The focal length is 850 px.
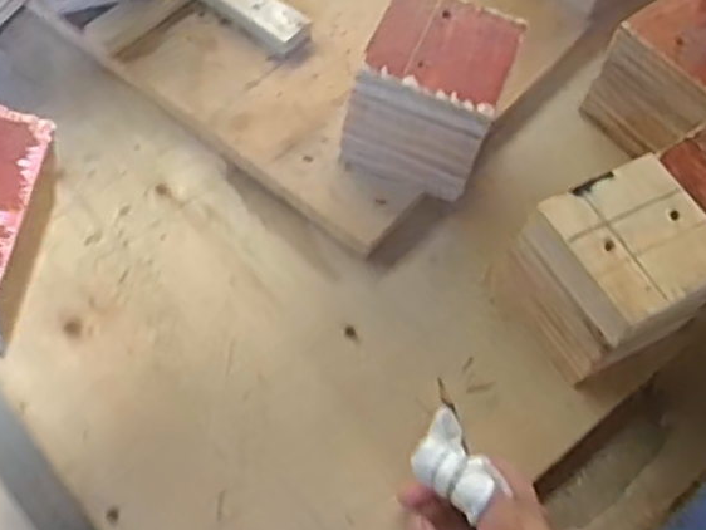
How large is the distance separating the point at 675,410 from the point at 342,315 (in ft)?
0.78

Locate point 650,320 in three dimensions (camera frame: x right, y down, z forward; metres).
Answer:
(0.169, 0.032, 0.501)

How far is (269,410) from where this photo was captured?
0.53 m

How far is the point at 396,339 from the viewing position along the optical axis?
0.58 m

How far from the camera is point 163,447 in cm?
51.1

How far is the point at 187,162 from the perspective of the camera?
0.62 meters

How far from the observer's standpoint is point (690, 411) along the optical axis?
1.962 ft

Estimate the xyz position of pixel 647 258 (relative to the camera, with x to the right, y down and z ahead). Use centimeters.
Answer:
(17.4, -0.4, 52.1)

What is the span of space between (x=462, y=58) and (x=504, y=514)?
281 mm

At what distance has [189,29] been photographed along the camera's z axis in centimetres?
66.3

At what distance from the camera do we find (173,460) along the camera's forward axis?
50.8 cm

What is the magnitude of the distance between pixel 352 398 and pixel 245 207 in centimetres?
15.9

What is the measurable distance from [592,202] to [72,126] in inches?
14.66

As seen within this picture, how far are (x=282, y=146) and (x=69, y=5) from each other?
0.20 m

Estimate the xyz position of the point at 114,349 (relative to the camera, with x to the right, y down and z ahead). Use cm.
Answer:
(-15.3, 5.5, 53.8)

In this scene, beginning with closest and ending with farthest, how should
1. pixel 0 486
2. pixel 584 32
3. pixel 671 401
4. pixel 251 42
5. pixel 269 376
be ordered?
1. pixel 0 486
2. pixel 269 376
3. pixel 671 401
4. pixel 251 42
5. pixel 584 32

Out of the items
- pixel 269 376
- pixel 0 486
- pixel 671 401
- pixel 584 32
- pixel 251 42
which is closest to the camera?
pixel 0 486

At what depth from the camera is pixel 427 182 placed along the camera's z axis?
0.59m

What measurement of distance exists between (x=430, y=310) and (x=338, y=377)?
8.6cm

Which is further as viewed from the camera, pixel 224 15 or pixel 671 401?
pixel 224 15

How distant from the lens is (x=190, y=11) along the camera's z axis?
0.68 m

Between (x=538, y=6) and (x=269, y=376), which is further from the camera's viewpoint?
(x=538, y=6)
